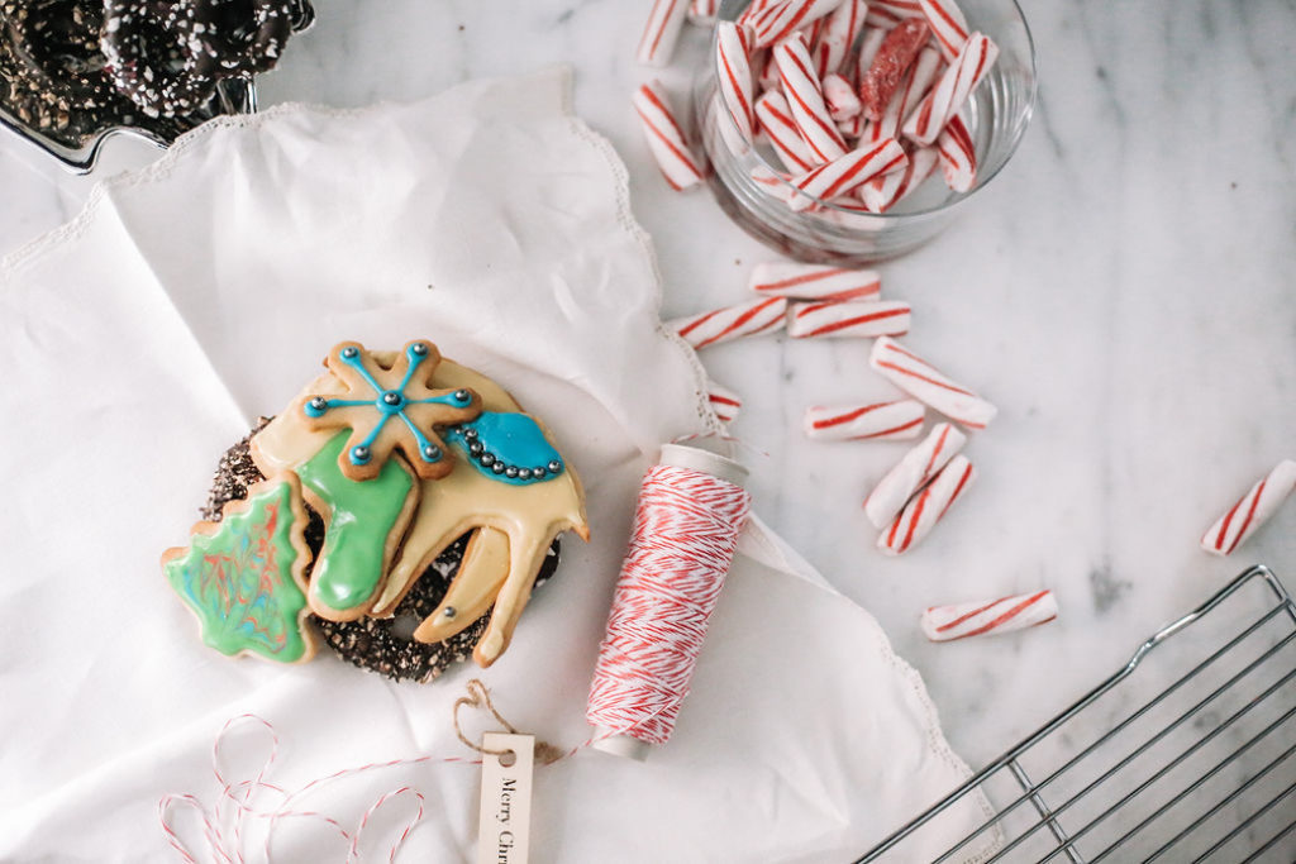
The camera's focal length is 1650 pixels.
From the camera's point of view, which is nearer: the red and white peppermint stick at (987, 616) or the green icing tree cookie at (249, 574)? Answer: green icing tree cookie
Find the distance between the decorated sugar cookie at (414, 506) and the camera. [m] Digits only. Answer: 0.446
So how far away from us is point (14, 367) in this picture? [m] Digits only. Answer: 0.486
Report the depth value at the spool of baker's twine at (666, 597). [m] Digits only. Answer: 0.472
